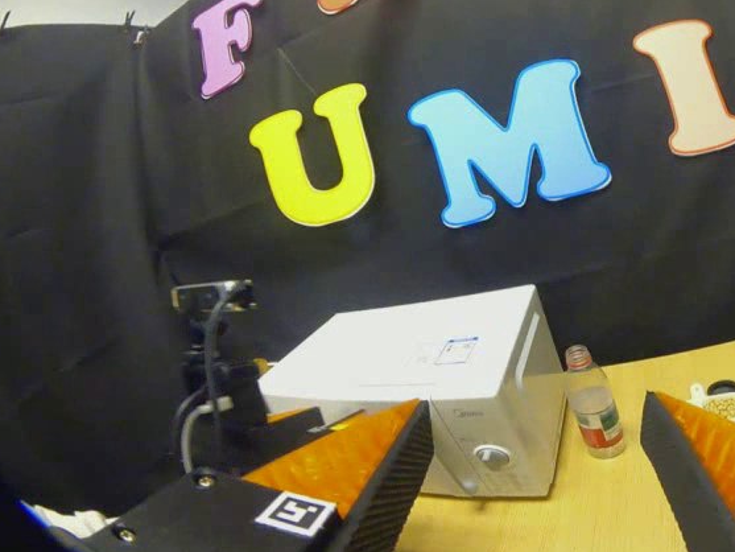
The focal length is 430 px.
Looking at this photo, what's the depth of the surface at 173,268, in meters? 1.227
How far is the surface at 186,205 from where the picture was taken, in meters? 1.120
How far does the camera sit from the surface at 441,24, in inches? 26.9
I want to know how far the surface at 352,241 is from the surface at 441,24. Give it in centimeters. 54.3
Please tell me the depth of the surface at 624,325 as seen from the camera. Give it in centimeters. 69.7
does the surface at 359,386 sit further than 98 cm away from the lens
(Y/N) N
